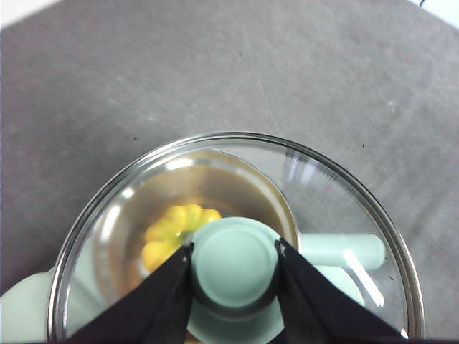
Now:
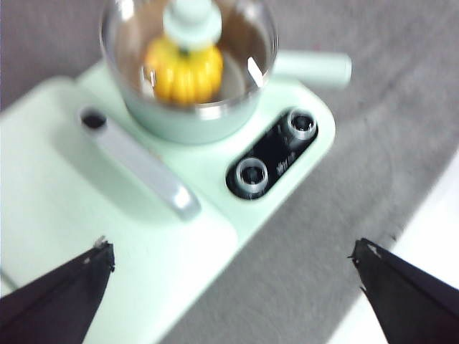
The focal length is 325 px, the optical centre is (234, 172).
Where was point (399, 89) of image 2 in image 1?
[424, 235]
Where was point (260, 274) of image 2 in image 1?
out of view
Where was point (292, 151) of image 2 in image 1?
out of view
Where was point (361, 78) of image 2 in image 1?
hidden
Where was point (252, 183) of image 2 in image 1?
out of view
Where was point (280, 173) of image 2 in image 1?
out of view
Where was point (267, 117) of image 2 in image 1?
hidden
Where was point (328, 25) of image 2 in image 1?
[341, 161]
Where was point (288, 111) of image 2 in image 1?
hidden
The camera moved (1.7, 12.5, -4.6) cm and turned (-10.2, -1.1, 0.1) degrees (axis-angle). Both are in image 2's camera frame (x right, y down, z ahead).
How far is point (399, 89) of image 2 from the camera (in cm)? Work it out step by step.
In image 1: (424, 235)
Lens distortion: small
With the camera's turn undone = (424, 235) rotated by (10.2, 1.1, -0.1) degrees = (429, 176)
Parallax in y = 176 − 89 = 87 px
Pixels from centre = 176 − 172 = 4 px
Depth = (focal length × move down − pixels from centre × move ahead) / parallax = (325 × 12.5 − 4 × (-4.6)) / 87 = (4062.5 − (-18.4)) / 87 = 4080.9 / 87 = 46.9 cm
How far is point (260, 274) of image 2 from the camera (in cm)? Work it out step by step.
In image 1: out of view, so can't triangulate
Estimated depth ≈ 37.9 cm
